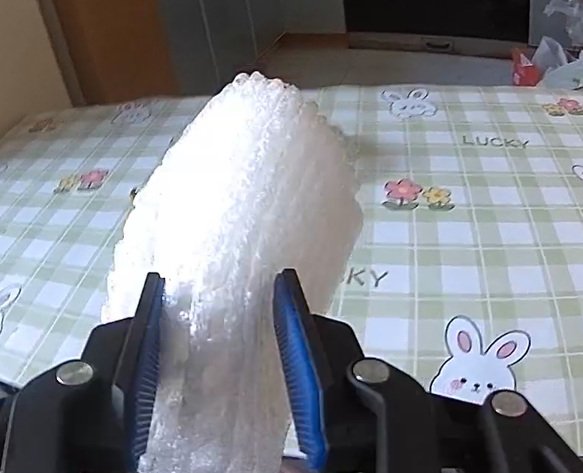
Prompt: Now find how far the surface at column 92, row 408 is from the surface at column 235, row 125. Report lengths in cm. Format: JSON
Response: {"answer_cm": 8.4}

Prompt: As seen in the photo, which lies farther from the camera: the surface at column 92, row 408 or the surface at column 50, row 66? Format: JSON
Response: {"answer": "surface at column 50, row 66"}

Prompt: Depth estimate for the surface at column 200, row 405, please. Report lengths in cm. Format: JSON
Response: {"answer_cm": 10.3}

